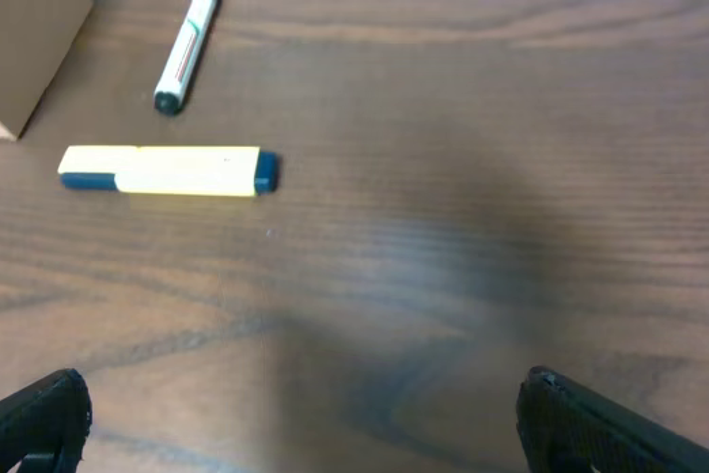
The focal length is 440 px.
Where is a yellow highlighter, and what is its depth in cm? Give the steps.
Pixel: (188, 170)
Endpoints: (59, 169), (277, 172)
Apparent size = √((277 - 59)² + (172 - 169)²) = 218 px
Real size ≈ 11.8 cm
Depth = focal length × real size / apparent size = 440 × 11.8 / 218 = 23.8 cm
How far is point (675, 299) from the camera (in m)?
0.181
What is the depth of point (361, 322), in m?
0.191
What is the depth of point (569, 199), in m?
0.208
